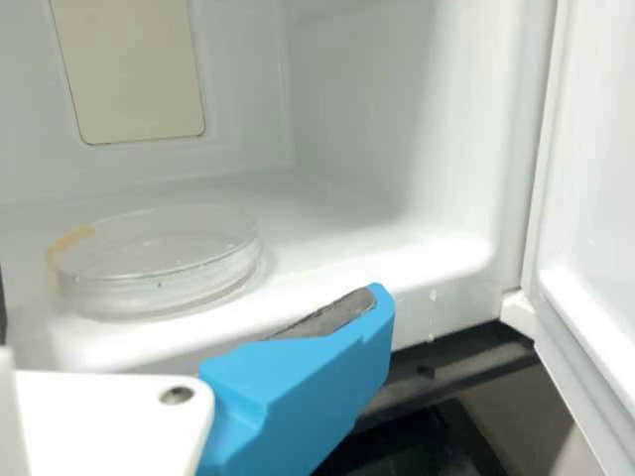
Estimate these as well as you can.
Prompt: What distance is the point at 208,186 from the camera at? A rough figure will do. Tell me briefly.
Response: The point at 208,186 sits about 38 centimetres away.

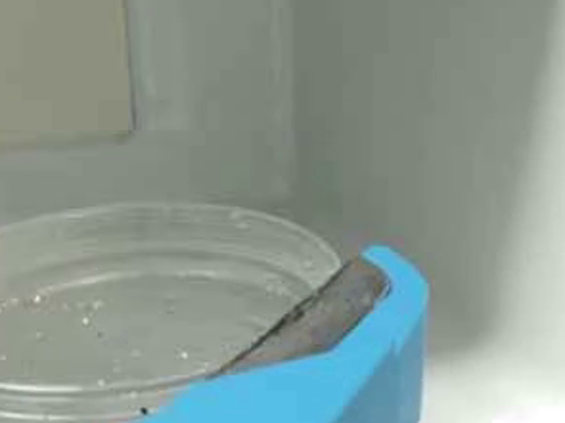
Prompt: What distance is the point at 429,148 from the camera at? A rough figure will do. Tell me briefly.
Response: The point at 429,148 sits about 33 centimetres away.

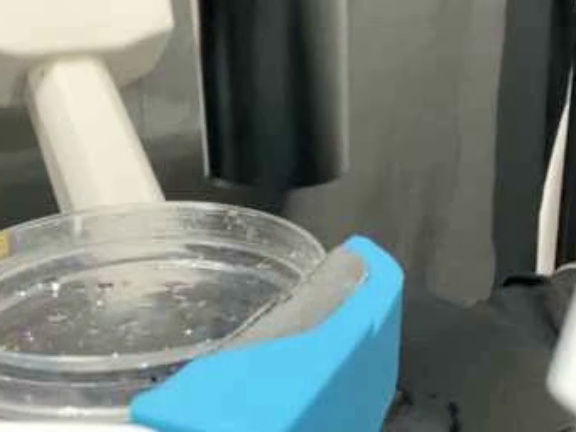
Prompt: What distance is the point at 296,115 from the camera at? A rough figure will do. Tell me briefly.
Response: The point at 296,115 sits about 20 centimetres away.

